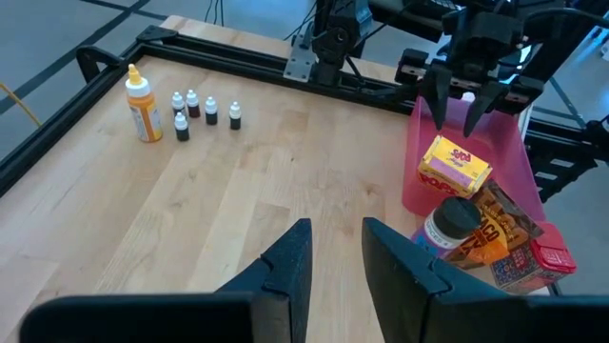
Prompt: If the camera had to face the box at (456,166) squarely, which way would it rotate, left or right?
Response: right

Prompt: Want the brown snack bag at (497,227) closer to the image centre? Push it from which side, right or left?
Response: right

